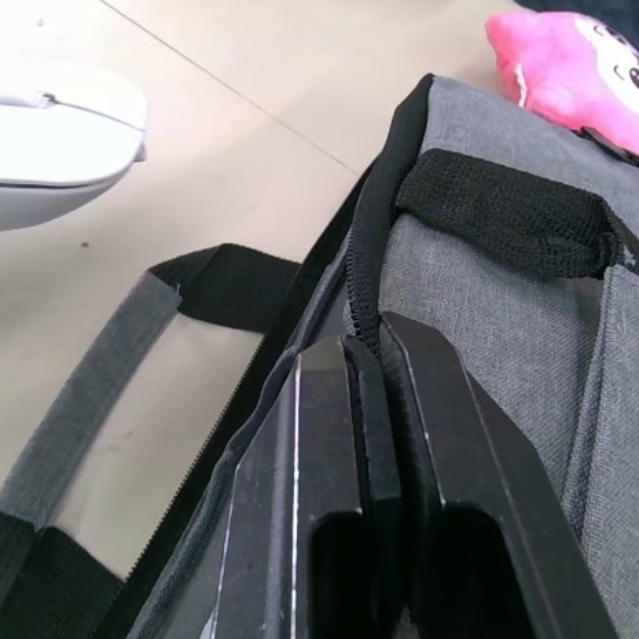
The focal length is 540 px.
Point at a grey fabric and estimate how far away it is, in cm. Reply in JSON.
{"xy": [41, 473], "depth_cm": 17.3}
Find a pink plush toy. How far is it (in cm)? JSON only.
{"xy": [568, 68], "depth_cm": 25.8}
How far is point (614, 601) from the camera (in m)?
0.082
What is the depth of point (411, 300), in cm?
11.4
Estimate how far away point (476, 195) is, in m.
0.132
